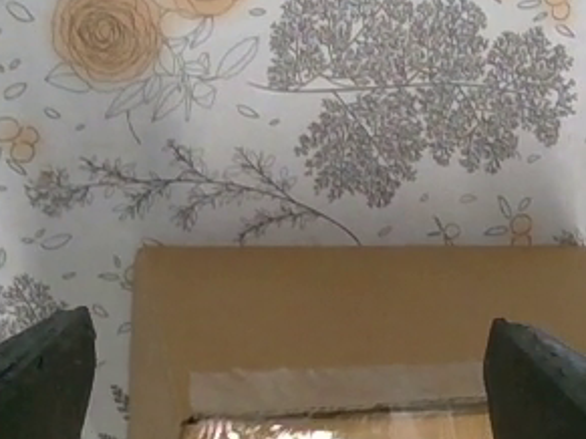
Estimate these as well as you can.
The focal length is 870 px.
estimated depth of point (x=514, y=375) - 0.130 m
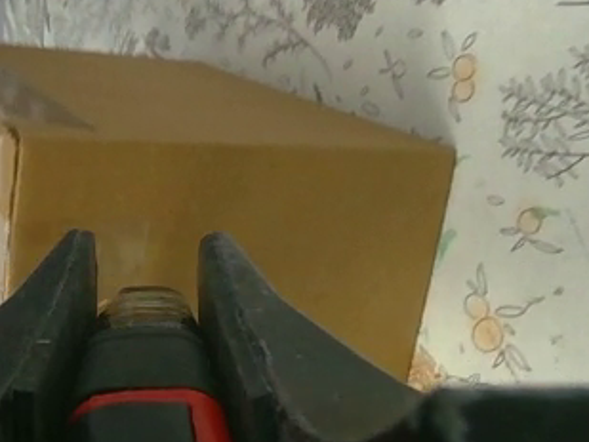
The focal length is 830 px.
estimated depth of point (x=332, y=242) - 0.283 m
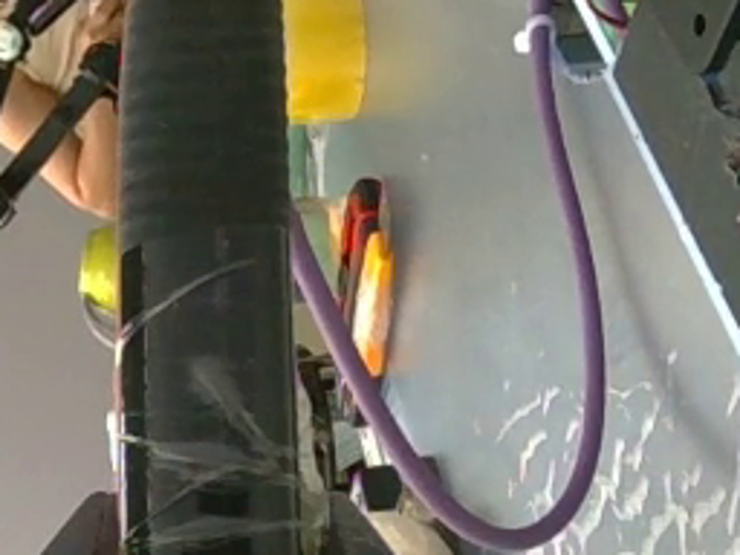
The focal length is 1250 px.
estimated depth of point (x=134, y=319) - 0.116 m
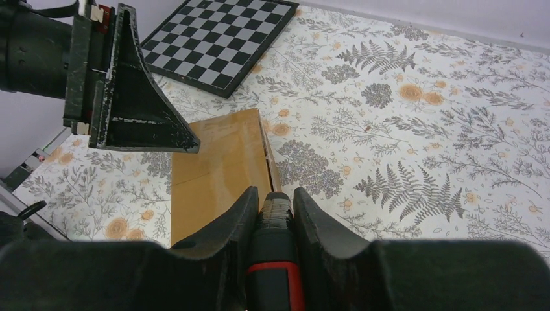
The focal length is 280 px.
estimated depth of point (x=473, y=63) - 0.532 m
